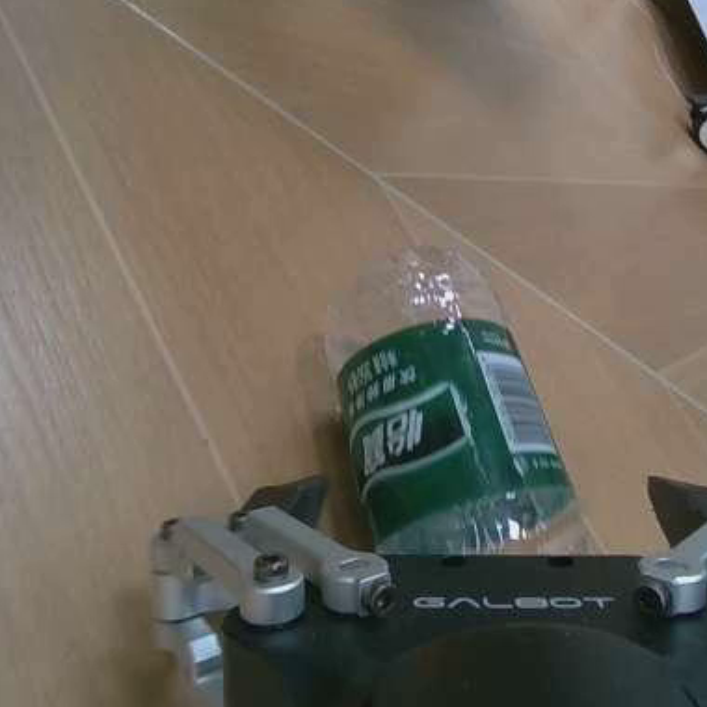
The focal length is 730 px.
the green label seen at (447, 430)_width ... 56mm
